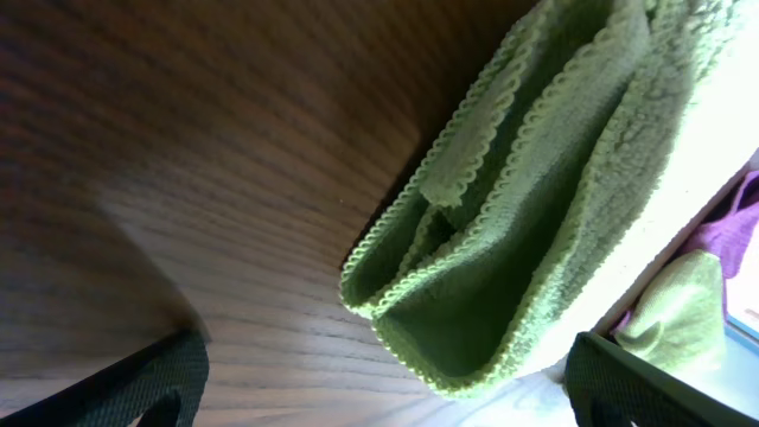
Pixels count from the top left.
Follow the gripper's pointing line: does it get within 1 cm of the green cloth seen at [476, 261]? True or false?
False.
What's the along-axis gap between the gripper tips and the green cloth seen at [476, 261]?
1.3 cm.
